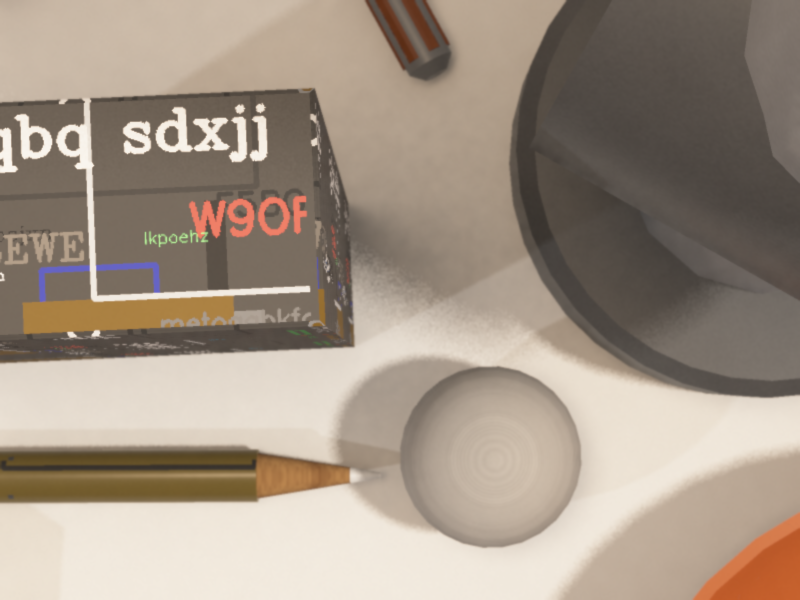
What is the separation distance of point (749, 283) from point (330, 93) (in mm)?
118

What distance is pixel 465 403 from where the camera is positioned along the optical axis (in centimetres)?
41.4

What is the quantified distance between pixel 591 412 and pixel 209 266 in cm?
19.8

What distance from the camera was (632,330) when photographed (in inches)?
16.44

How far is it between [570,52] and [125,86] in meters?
0.114

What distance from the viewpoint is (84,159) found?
27.3 centimetres

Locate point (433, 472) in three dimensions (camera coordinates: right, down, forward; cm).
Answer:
(0.8, 3.9, 41.3)

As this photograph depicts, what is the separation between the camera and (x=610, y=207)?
419 mm

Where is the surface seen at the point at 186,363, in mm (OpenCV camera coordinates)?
(-53, 16, 452)

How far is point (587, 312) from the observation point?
0.420m

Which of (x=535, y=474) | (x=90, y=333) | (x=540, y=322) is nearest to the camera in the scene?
(x=90, y=333)

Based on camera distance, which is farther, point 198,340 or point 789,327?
point 789,327

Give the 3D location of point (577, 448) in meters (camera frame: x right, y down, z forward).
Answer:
(0.041, 0.034, 0.422)

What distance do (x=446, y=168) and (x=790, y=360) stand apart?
9.8cm

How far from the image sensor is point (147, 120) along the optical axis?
0.273m

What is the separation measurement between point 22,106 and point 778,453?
0.796ft

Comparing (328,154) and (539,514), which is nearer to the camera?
(328,154)

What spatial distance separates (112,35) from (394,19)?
0.072m

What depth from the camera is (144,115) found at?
27.3cm

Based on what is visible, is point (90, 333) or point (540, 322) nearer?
point (90, 333)

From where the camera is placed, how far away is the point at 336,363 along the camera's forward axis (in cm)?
45.2

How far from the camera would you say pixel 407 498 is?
0.451 meters

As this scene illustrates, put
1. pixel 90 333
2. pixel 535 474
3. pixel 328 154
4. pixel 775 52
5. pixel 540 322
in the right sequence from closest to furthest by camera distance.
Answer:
1. pixel 775 52
2. pixel 90 333
3. pixel 328 154
4. pixel 535 474
5. pixel 540 322
